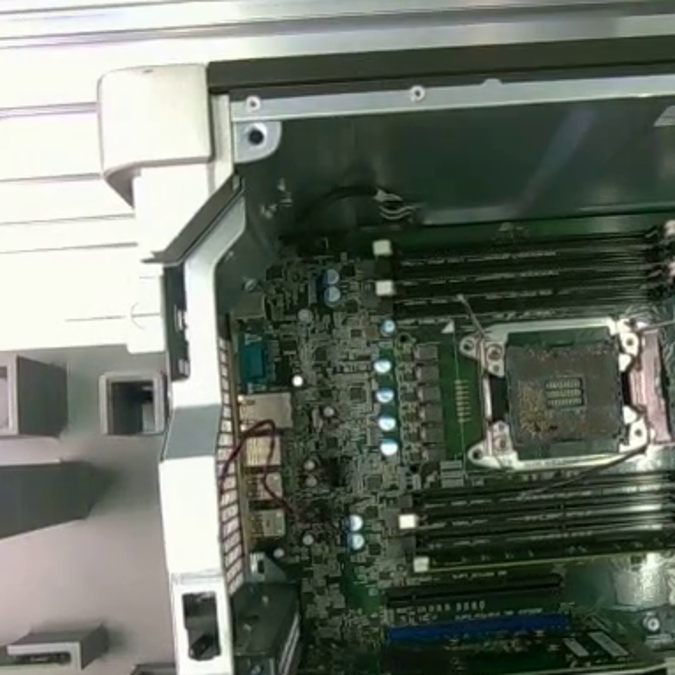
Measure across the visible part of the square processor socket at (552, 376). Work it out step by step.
True span ≈ 7.3 cm
Edge pixels: (548, 323), (559, 465)
Span in pixels = √((559 - 548)² + (465 - 323)²) = 142 px
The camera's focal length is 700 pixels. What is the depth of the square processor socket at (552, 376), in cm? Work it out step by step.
Distance from the camera = focal length × true span / span in pixels = 700 × 7.3 / 142 = 36.0 cm
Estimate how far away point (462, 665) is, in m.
0.30
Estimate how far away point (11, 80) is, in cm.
37.9
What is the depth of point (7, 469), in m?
0.28
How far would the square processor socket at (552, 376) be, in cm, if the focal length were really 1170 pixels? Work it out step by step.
Distance from the camera = focal length × true span / span in pixels = 1170 × 7.3 / 142 = 60.1 cm
